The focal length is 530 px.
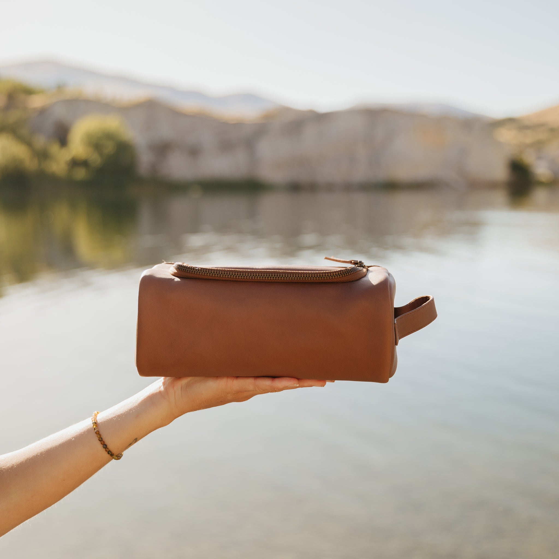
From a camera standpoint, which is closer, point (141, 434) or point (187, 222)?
point (141, 434)

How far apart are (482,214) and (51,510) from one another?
1867cm

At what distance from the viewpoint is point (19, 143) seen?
33406 mm

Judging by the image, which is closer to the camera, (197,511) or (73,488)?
(73,488)

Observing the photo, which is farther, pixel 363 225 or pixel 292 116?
pixel 292 116

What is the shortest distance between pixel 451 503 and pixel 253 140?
49003 mm

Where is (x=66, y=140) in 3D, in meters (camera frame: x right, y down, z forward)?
(-18.06, -11.78, 45.38)

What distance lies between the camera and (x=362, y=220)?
1730 centimetres

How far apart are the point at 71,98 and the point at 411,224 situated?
3805 cm

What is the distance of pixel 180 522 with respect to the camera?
8.13 feet

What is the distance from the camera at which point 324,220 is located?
1731 centimetres

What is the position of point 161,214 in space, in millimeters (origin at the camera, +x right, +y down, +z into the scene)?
(-4284, -2353, 19484)

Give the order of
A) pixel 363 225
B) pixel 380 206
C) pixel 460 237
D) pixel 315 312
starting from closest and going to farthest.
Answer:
1. pixel 315 312
2. pixel 460 237
3. pixel 363 225
4. pixel 380 206

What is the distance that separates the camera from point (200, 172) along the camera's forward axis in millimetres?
47375

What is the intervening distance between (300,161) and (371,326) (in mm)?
48466

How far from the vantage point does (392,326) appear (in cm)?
150

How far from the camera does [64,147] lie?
1588 inches

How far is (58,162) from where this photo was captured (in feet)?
116

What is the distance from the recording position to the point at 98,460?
4.20 feet

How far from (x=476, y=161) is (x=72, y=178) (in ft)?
115

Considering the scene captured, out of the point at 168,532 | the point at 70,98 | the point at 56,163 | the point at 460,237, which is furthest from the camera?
the point at 70,98

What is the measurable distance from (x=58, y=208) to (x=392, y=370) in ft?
76.1

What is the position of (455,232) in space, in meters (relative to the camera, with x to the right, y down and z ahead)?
(4.45, -1.19, 13.53)
